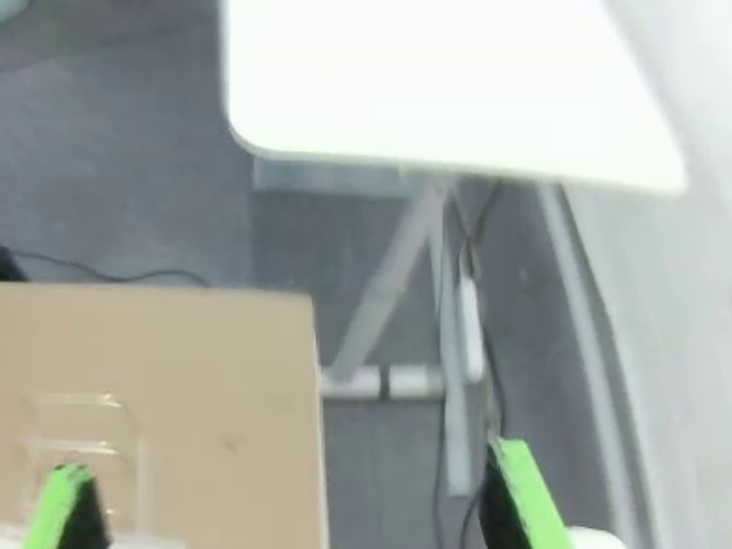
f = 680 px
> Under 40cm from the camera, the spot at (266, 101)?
no
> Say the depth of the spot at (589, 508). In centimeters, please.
About 165.3cm.
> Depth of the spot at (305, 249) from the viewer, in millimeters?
1844mm.
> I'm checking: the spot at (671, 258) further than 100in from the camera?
no
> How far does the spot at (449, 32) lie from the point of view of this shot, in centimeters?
Somewhere near 97.7cm.
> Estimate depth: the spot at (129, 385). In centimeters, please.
Approximately 54.9cm.
